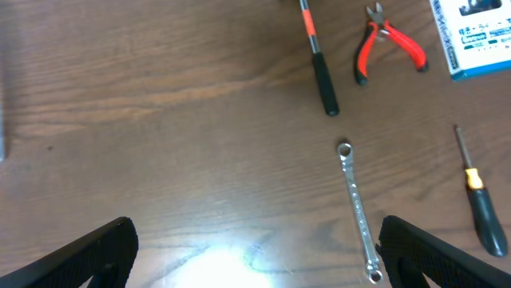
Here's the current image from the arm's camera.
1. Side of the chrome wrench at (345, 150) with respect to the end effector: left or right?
Right
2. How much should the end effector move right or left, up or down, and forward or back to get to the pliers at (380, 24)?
0.159 m right, 0.072 m up, 0.288 m forward
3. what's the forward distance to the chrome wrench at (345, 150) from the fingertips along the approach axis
0.218 m
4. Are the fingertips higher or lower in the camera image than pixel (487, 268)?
Higher
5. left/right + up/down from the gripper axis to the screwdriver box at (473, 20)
0.260 m right, 0.077 m up
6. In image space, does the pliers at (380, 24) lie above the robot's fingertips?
Yes
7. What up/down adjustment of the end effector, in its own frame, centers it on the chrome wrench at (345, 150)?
0.071 m down
